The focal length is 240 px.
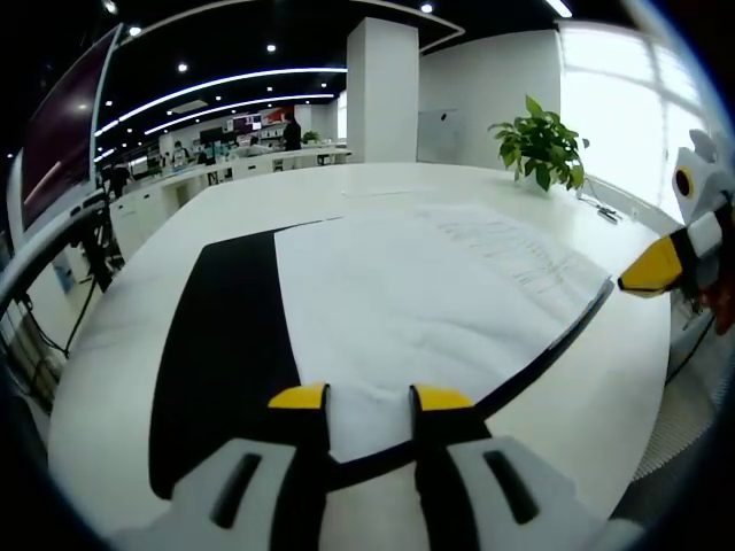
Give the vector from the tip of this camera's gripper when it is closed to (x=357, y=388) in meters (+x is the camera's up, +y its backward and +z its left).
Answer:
(-0.003, -0.006, 0.010)

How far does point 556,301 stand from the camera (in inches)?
6.59

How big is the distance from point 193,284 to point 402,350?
0.728ft

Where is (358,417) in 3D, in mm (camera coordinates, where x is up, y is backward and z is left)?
(-72, -107, 6)

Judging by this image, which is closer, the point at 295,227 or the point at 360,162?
the point at 295,227

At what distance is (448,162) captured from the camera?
3.034 metres

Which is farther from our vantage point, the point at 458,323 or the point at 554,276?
the point at 554,276

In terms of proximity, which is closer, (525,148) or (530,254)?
(530,254)

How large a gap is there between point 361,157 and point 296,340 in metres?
2.869

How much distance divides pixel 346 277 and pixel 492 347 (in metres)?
0.134

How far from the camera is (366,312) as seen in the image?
17.4 cm

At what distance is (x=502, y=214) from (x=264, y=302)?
436 mm

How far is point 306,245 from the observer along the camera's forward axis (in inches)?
10.75

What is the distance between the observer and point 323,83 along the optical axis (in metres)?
4.801

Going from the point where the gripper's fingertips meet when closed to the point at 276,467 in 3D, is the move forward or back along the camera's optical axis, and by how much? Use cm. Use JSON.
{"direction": "back", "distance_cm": 7.0}

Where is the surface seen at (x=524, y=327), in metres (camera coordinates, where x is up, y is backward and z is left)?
(-0.038, -0.148, -0.112)

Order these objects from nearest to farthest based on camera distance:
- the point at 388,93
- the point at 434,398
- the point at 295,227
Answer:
1. the point at 434,398
2. the point at 295,227
3. the point at 388,93

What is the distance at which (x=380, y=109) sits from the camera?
233.3cm

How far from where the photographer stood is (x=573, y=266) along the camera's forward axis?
0.715ft

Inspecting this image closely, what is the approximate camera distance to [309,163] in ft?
14.313

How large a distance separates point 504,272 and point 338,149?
8.529ft

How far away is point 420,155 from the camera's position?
11.393 feet

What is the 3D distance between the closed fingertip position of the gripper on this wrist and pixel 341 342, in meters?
0.044

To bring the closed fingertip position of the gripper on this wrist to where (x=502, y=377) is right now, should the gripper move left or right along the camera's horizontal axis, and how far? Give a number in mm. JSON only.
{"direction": "right", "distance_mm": 75}

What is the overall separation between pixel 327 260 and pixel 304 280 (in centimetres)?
4.0

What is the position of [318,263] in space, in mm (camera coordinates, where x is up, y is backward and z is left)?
(12, -236, 51)

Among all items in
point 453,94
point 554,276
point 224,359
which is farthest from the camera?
point 453,94
